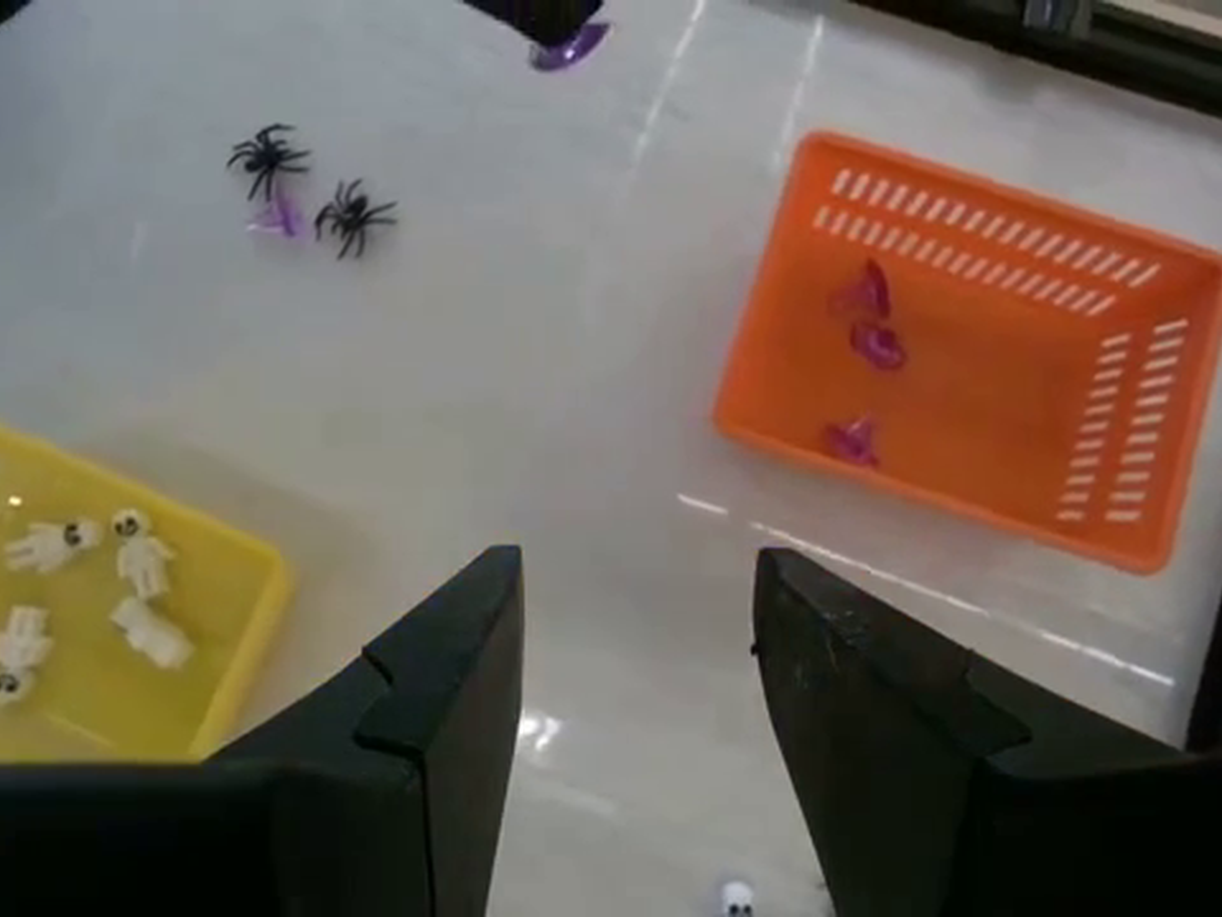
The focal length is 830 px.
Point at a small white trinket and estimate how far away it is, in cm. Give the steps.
Location: (141, 556)
Edges: (112, 517), (165, 589)
Span in pixels = sqrt((165 - 112)**2 + (589 - 517)**2) = 89 px
Physical span ~ 3.4 cm
Depth = focal length * physical span / span in pixels = 830 * 3.4 / 89 = 31.7 cm
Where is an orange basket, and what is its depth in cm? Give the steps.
Location: (973, 365)
Edges: (935, 503), (1032, 194)
Span in pixels = sqrt((1032 - 935)**2 + (503 - 194)**2) = 324 px
Physical span ~ 11.5 cm
Depth = focal length * physical span / span in pixels = 830 * 11.5 / 324 = 29.5 cm
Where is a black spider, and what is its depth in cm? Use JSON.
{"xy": [350, 212], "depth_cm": 33.9}
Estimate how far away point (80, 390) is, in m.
0.333
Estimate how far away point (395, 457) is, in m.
0.326
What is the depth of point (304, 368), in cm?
33.2
